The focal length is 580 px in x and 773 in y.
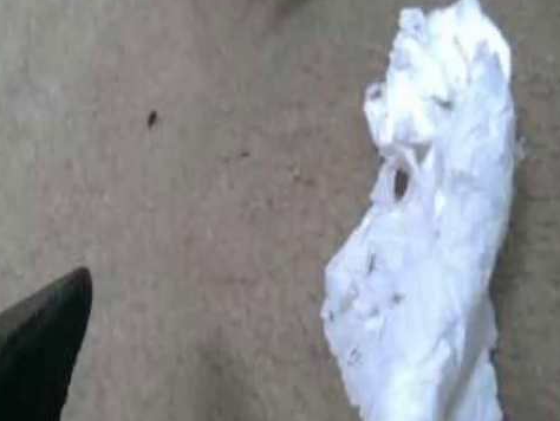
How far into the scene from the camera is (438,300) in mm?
124

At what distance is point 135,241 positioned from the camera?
0.171 metres

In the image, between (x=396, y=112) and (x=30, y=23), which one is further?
(x=30, y=23)

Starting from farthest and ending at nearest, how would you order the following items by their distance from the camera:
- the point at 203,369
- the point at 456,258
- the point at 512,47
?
the point at 512,47 > the point at 203,369 > the point at 456,258

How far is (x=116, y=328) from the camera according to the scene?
0.529 ft

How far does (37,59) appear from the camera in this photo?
7.96 inches

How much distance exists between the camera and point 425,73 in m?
0.143

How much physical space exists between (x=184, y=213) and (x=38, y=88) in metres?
0.066

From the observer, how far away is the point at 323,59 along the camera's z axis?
0.186 metres

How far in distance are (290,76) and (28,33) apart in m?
0.094

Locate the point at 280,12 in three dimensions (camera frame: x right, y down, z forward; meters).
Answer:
(0.000, -0.049, 0.196)

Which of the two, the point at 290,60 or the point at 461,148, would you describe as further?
the point at 290,60

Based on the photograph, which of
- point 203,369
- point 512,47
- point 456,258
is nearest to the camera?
point 456,258

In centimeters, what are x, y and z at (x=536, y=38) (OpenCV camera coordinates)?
(7.9, -4.0, 18.0)

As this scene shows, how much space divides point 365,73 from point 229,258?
0.061 m

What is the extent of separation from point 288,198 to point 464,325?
0.209ft

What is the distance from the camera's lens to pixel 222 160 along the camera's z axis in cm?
17.7

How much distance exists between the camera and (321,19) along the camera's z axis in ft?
0.631

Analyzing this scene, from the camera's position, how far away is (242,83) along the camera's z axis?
18.7cm

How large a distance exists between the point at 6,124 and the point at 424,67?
0.443 ft

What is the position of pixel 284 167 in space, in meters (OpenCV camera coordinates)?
(0.001, -0.009, 0.174)

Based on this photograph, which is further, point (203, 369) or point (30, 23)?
point (30, 23)
